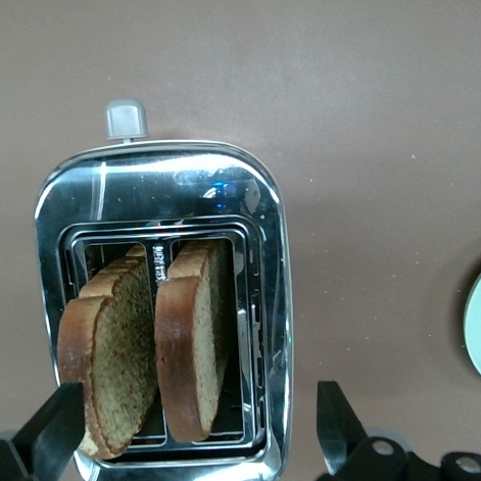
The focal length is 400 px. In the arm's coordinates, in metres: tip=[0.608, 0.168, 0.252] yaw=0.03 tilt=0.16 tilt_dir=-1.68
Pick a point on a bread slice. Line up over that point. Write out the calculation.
Bread slice: pixel (106, 352)
Spot straight below the gripper: (211, 317)
Error right in the image ≈ -0.057 m
Error up in the image ≈ -0.011 m
Image right, in the arm's axes = (cos(yaw), sin(yaw)) = (cos(0.03), sin(0.03)) = (1.000, 0.030)
Image up, in the arm's axes = (-sin(yaw), cos(yaw)) = (-0.030, 1.000)
Move = error right · image right + error up · image up = -0.057 · (1.000, 0.030) + (-0.011) · (-0.030, 1.000) = (-0.057, -0.013) m
Goal = tip + move = (0.608, 0.168) + (-0.057, -0.013) = (0.551, 0.155) m
Length of the move = √((-0.057)² + (-0.013)²) = 0.058 m
Already lined up (within 0.02 m)? 0.058 ≥ 0.02, so no
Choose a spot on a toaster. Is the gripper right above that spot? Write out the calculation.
Toaster: pixel (149, 195)
Spot straight below the gripper: (211, 317)
Error right in the image ≈ -0.033 m
Error up in the image ≈ 0.072 m
Image right, in the arm's axes = (cos(yaw), sin(yaw)) = (cos(0.03), sin(0.03)) = (1.000, 0.030)
Image up, in the arm's axes = (-sin(yaw), cos(yaw)) = (-0.030, 1.000)
Move = error right · image right + error up · image up = -0.033 · (1.000, 0.030) + 0.072 · (-0.030, 1.000) = (-0.035, 0.071) m
Goal = tip + move = (0.608, 0.168) + (-0.035, 0.071) = (0.573, 0.239) m
Length of the move = √((-0.035)² + 0.071²) = 0.079 m
Lined up (within 0.02 m)? 0.079 ≥ 0.02, so no
